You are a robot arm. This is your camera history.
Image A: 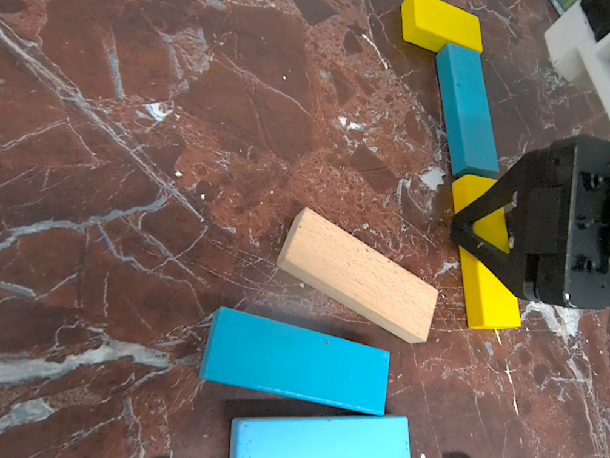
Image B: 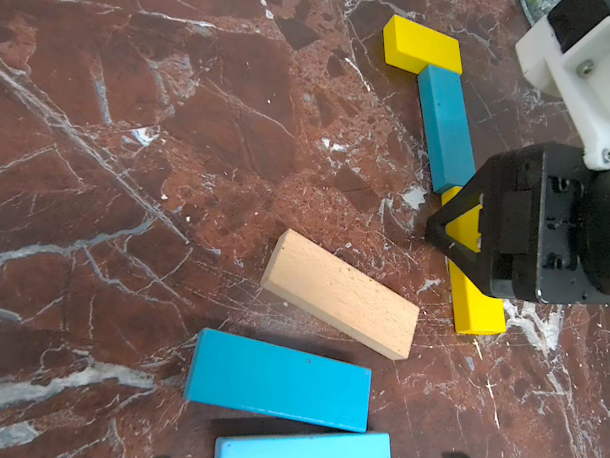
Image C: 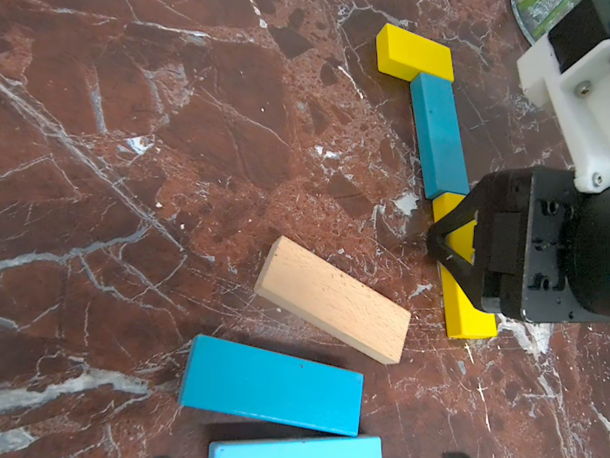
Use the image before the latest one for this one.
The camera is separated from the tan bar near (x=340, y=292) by 8.6 inches.
